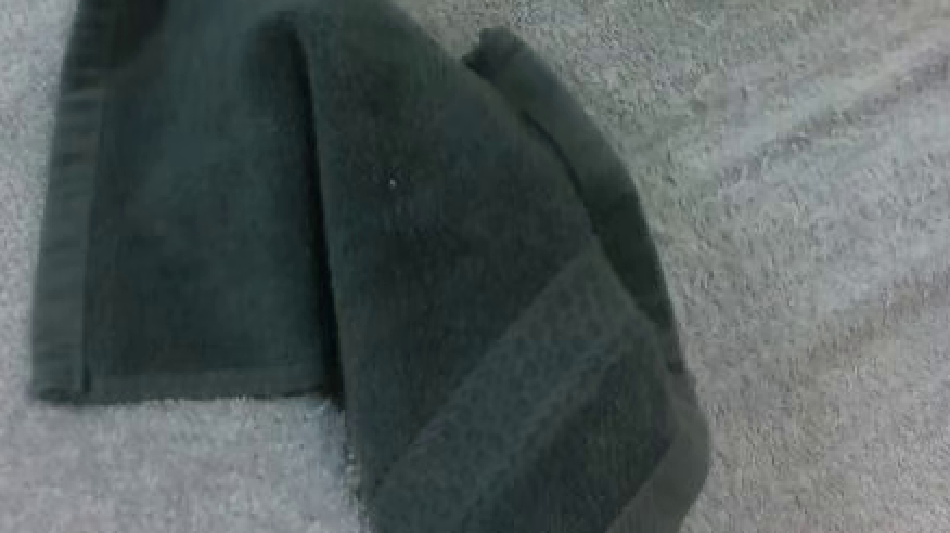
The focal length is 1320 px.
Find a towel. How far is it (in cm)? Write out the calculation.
Position in the image: (302, 200)
Opposite edges: (72, 36), (706, 457)
Apparent size = sqrt((706 - 72)^2 + (457 - 36)^2) = 761 px
True size: about 23.4 cm
Depth = focal length * true size / apparent size = 1320 * 23.4 / 761 = 40.6 cm
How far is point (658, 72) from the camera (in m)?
0.479
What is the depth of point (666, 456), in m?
0.369
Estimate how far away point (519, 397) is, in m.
0.366
